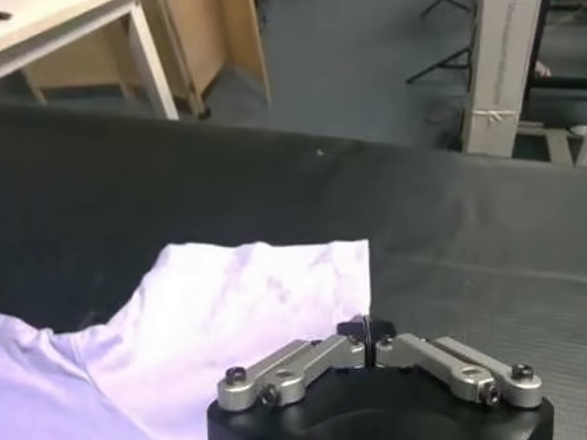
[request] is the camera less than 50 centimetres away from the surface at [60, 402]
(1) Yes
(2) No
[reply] (1) Yes
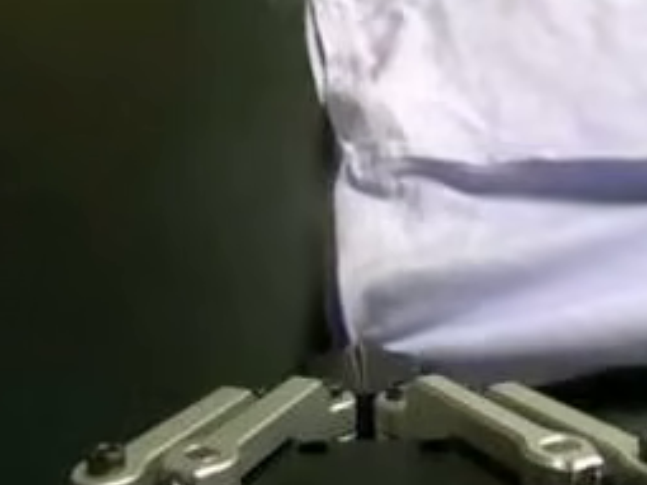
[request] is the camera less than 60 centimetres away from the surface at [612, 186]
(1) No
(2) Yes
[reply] (2) Yes
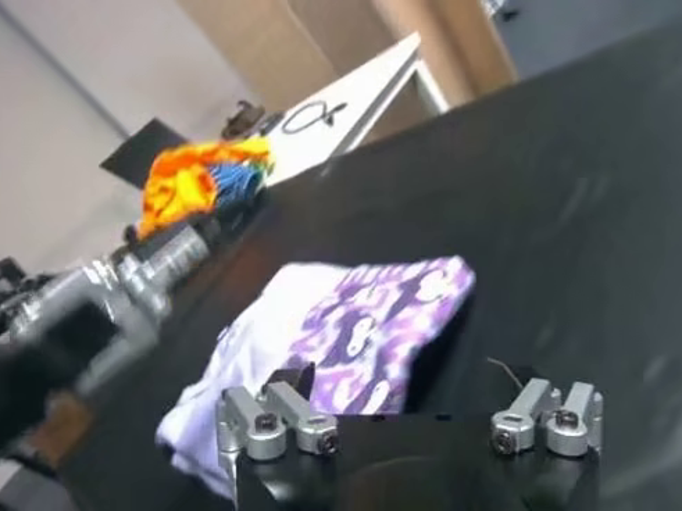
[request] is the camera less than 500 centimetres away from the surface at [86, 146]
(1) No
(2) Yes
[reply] (2) Yes
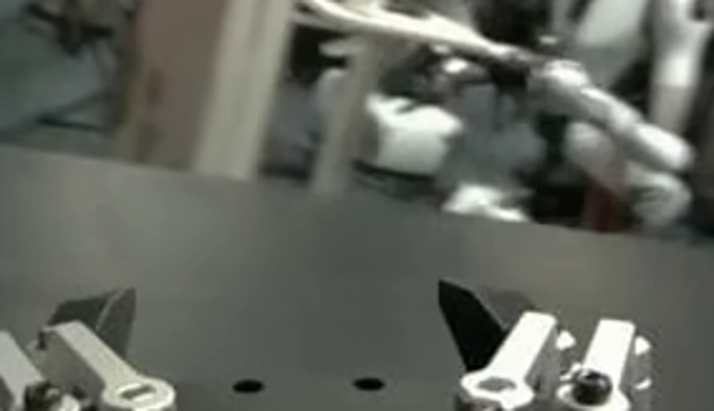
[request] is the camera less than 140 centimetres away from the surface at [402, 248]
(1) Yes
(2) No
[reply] (1) Yes
